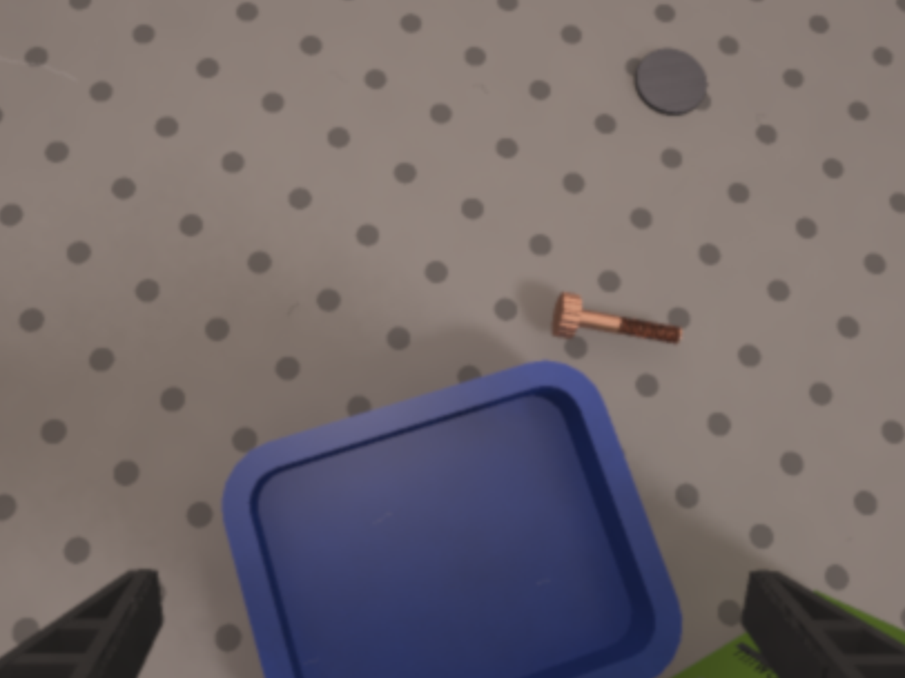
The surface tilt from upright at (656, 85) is 90°.
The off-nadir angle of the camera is 16°.
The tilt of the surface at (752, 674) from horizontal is 74°.
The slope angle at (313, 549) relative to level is 0°.
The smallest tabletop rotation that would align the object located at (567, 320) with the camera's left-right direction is 9°.
